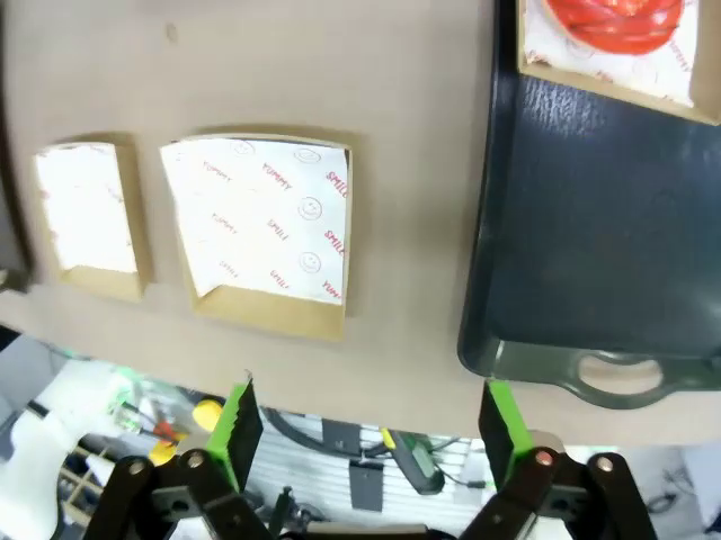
The range offset of the surface at (89, 235) beyond the surface at (412, 98) is 10.8cm.
Between the surface at (516, 323) and the surface at (523, 503), the nearer to the camera turns out to be the surface at (523, 503).
In the real scene, the surface at (445, 378) and the surface at (523, 503) are separated by 26.7cm, point to point.
The camera sees the surface at (667, 465) at a depth of 151.2cm.
The depth of the surface at (445, 378) is 33.8cm.
The segment joining the surface at (667, 465) and the surface at (605, 217) has a length of 213.3cm.
